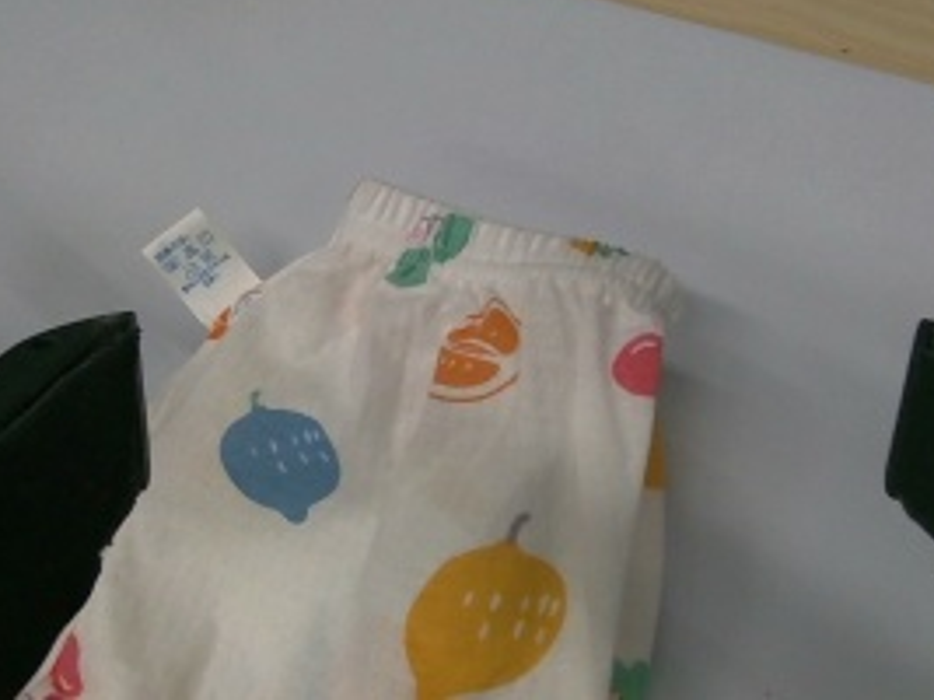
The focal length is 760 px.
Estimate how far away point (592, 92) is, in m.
0.259
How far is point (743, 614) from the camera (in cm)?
15.8
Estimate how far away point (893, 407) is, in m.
0.174
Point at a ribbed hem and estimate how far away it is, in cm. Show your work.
Location: (393, 222)
Opposite edges: (347, 210), (681, 287)
Span in the image = √((681 − 347)² + (287 − 210)²) = 343 px
True span ≈ 9.2 cm
Depth = focal length × true span / span in the image = 760 × 9.2 / 343 = 20.4 cm
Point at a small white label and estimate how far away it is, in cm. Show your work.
Location: (211, 278)
Opposite edges: (168, 228), (232, 302)
Span in the image = √((232 − 168)² + (302 − 228)²) = 98 px
True span ≈ 2.8 cm
Depth = focal length × true span / span in the image = 760 × 2.8 / 98 = 21.7 cm
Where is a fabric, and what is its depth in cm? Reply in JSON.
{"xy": [383, 533], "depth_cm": 17.0}
